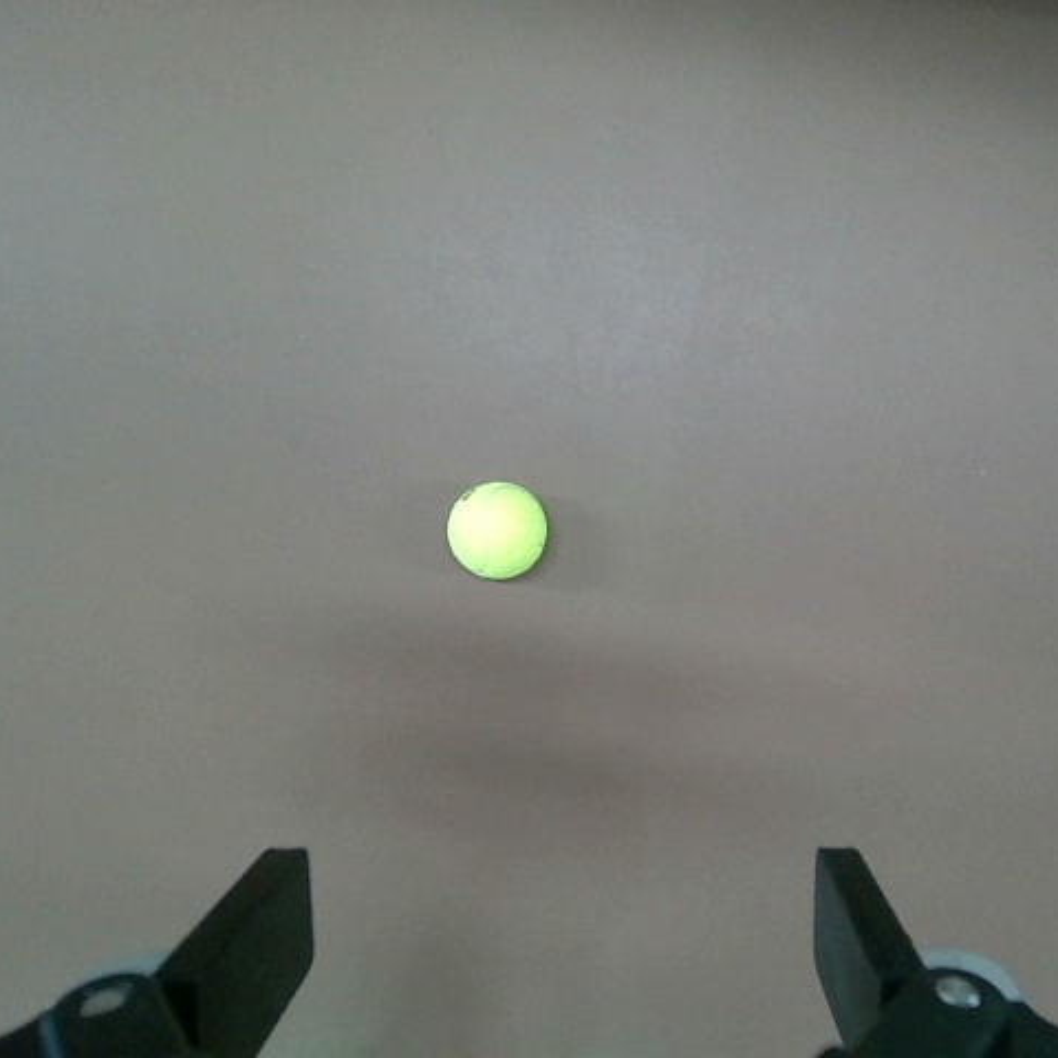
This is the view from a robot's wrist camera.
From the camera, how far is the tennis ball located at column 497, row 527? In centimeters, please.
55.7
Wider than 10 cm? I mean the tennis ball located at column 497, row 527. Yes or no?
No
